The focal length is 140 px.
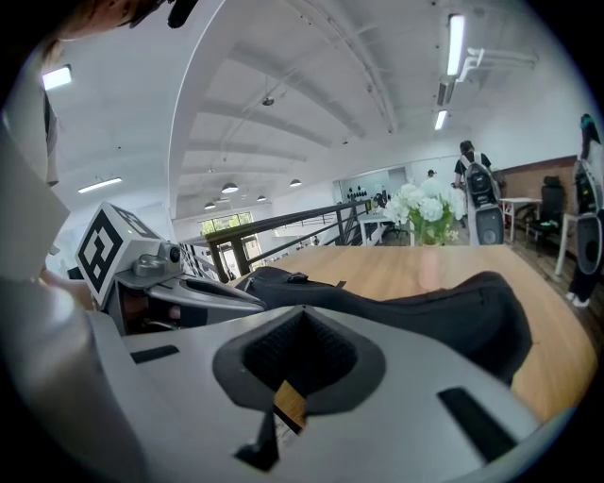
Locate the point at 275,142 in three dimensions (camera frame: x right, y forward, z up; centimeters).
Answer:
(-92.2, 405.4, 307.4)

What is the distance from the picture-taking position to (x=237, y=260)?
82.1cm

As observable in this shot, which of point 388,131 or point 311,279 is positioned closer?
point 311,279

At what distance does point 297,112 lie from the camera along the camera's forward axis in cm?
291.2

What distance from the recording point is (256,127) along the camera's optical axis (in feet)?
10.158

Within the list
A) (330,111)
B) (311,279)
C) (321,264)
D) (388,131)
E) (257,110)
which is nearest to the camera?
(311,279)

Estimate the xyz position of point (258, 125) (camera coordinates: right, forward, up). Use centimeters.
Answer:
(-118.1, 303.7, 291.0)

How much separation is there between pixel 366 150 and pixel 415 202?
6.022 m

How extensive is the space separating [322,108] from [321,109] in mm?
137

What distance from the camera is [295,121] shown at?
3261mm

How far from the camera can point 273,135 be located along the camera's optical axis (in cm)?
363.9

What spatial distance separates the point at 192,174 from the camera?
3.544 m

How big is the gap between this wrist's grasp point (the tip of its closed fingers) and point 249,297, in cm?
5.9

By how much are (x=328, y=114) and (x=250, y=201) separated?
181.62 inches

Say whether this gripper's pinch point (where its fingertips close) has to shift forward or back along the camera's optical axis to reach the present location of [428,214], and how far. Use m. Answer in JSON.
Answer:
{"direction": "forward", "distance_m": 0.106}

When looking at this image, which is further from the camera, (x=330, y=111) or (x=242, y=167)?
(x=242, y=167)

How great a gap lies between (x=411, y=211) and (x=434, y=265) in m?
0.179

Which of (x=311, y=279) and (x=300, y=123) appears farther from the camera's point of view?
(x=300, y=123)

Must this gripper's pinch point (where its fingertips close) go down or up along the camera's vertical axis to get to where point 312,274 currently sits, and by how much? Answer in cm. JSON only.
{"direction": "down", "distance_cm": 10.4}

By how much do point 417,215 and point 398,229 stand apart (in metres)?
3.780

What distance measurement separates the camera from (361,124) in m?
3.630

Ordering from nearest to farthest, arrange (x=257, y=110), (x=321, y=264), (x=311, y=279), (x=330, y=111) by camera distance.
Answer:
(x=311, y=279) → (x=321, y=264) → (x=257, y=110) → (x=330, y=111)

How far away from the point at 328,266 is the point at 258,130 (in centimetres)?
422.8

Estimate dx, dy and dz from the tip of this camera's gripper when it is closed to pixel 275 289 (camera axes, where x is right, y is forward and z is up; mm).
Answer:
(-40, 117, -32)

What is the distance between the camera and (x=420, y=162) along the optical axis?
3680 millimetres

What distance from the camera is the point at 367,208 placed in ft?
9.517

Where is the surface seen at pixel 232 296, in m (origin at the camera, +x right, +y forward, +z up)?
(-0.079, 0.143, -0.066)
